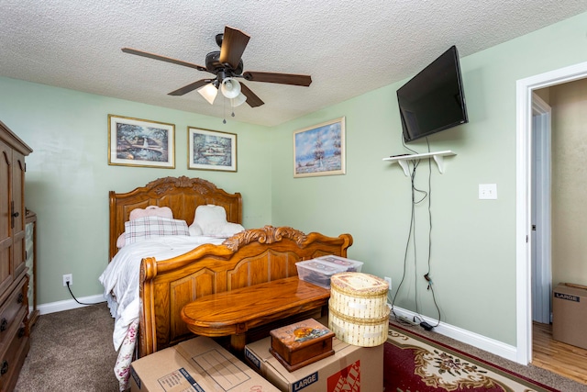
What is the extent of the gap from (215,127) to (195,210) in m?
1.26

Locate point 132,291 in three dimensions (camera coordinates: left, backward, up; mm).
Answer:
(1119, -1963, -663)

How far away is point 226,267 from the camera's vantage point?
5.97 feet

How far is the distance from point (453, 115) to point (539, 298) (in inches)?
82.7

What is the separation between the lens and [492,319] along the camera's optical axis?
7.29 ft

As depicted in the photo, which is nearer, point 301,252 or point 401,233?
point 301,252

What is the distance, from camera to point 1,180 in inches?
64.9

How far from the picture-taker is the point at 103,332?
252 centimetres

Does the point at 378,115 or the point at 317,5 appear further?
the point at 378,115

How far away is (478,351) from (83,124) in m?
4.43

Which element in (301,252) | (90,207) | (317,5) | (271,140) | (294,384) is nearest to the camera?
(294,384)

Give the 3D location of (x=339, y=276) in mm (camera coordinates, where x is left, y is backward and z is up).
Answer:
(-277, -1688, -483)

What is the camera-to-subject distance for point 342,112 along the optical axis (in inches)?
136

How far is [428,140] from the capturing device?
2645 mm

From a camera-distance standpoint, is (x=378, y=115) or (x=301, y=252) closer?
(x=301, y=252)

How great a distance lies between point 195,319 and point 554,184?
340cm

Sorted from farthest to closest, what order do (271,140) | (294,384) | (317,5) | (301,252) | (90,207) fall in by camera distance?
(271,140)
(90,207)
(301,252)
(317,5)
(294,384)

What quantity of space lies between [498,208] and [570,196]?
3.66 feet

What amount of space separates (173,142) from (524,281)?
392 centimetres

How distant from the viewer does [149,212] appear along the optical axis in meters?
3.36

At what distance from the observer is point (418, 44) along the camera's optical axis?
219cm

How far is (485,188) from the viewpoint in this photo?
2266 millimetres

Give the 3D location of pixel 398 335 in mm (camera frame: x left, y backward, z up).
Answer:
(-911, -2449, -1209)
